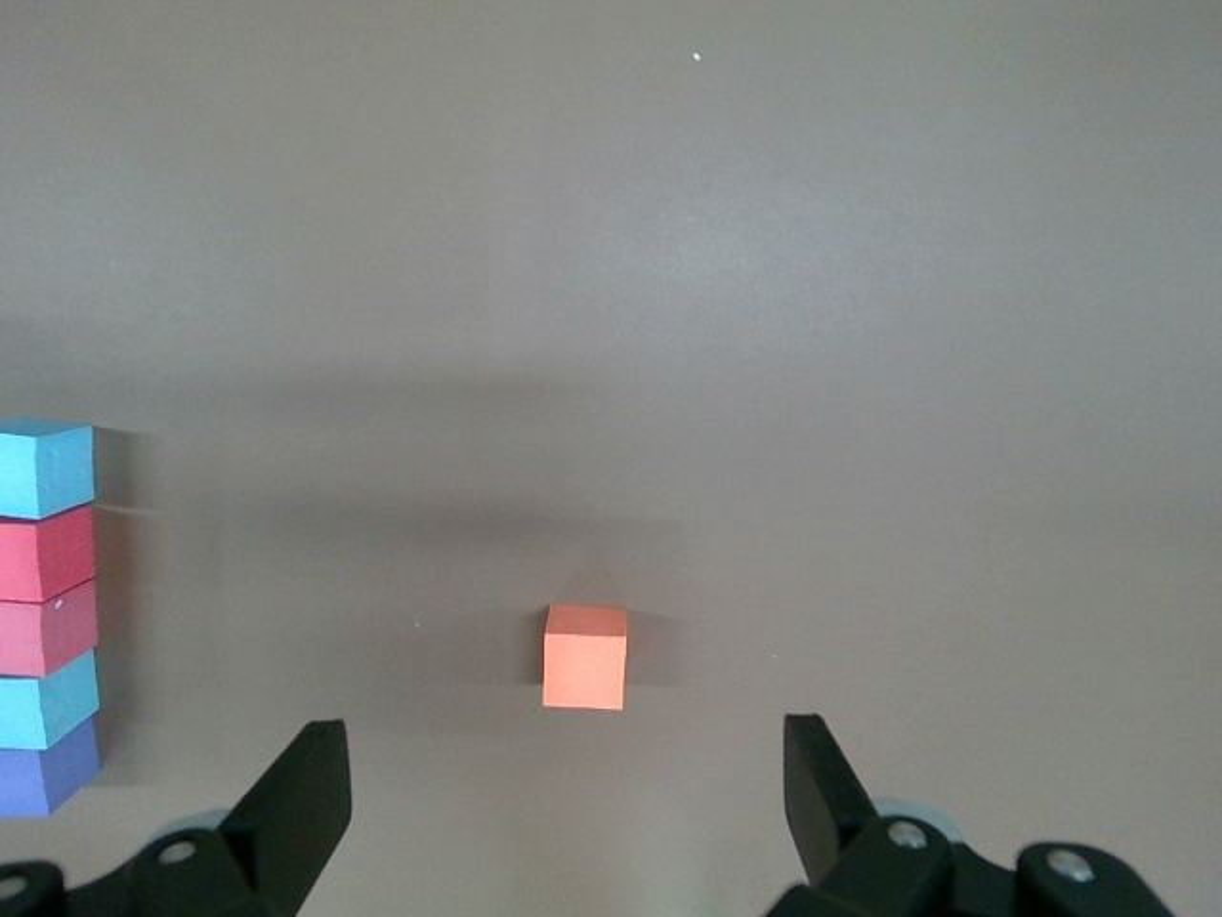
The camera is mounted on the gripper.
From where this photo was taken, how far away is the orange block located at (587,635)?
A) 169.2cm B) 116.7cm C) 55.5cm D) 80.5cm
C
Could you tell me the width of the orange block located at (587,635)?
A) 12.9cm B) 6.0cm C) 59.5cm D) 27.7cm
B
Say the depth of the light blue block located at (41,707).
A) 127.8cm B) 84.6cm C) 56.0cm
C
